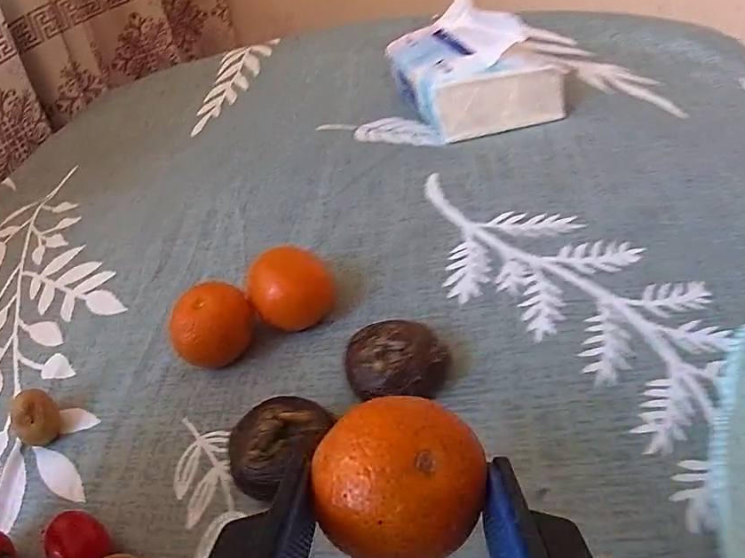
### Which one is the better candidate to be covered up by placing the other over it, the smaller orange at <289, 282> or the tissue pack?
the smaller orange

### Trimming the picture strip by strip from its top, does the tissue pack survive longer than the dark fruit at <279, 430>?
no

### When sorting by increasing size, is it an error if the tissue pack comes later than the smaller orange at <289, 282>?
no

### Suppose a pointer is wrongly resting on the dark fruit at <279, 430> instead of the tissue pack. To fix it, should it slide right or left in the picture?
right

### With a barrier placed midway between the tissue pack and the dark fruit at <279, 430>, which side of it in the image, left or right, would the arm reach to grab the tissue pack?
right

